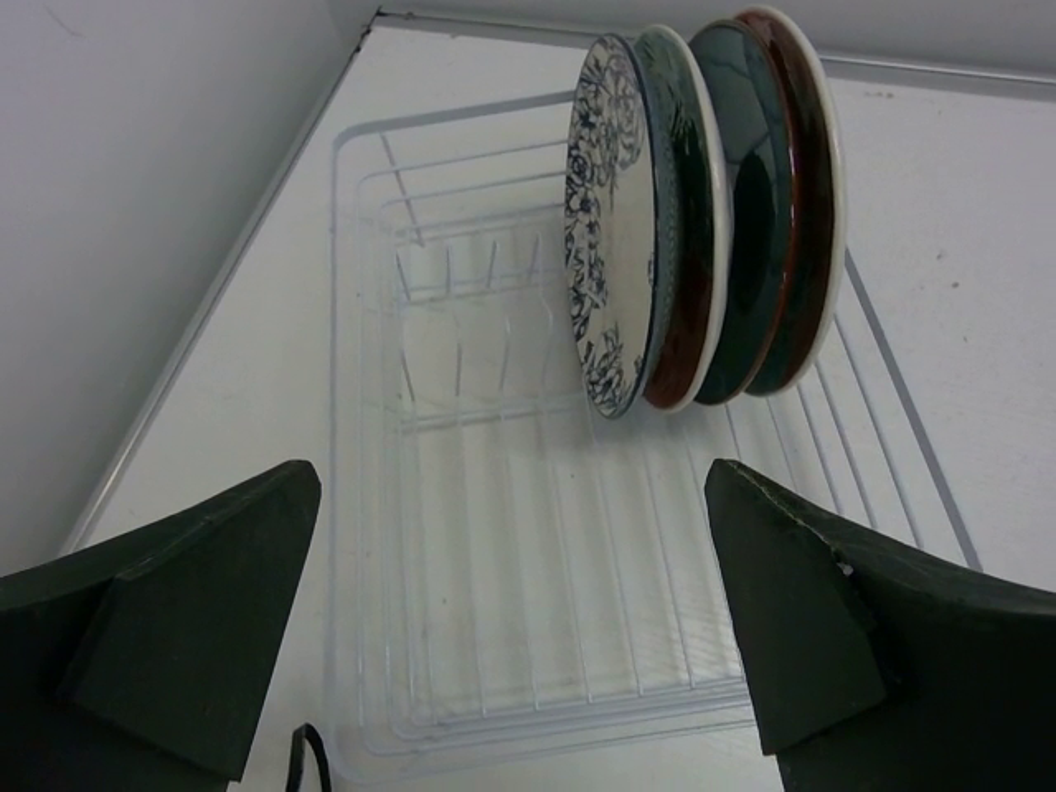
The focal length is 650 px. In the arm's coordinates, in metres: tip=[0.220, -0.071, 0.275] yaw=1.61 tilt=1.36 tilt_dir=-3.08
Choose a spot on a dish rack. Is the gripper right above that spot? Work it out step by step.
Dish rack: pixel (530, 603)
Going straight down, the gripper lands at: (561, 635)
Error right in the image: about -0.018 m
Error up in the image: about 0.020 m
Image right, in the arm's axes = (cos(yaw), sin(yaw)) = (cos(1.61), sin(1.61)) = (-0.039, 0.999)
Image up, in the arm's axes = (-sin(yaw), cos(yaw)) = (-0.999, -0.039)
Move = error right * image right + error up * image up = -0.018 * (-0.039, 0.999) + 0.020 * (-0.999, -0.039) = (-0.019, -0.019) m
Goal = tip + move = (0.220, -0.071) + (-0.019, -0.019) = (0.201, -0.090) m
Length of the move = sqrt((-0.019)^2 + (-0.019)^2) = 0.027 m
Lined up (within 0.02 m)? 0.027 >= 0.02, so no
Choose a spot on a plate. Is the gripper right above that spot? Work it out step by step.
Plate: pixel (690, 342)
Going straight down, the gripper lands at: (561, 635)
Error right in the image: about 0.072 m
Error up in the image: about 0.114 m
Image right, in the arm's axes = (cos(yaw), sin(yaw)) = (cos(1.61), sin(1.61)) = (-0.039, 0.999)
Image up, in the arm's axes = (-sin(yaw), cos(yaw)) = (-0.999, -0.039)
Move = error right * image right + error up * image up = 0.072 * (-0.039, 0.999) + 0.114 * (-0.999, -0.039) = (-0.117, 0.067) m
Goal = tip + move = (0.220, -0.071) + (-0.117, 0.067) = (0.103, -0.004) m
Length of the move = sqrt((-0.117)^2 + 0.067^2) = 0.135 m
Lined up (within 0.02 m)? 0.135 >= 0.02, so no
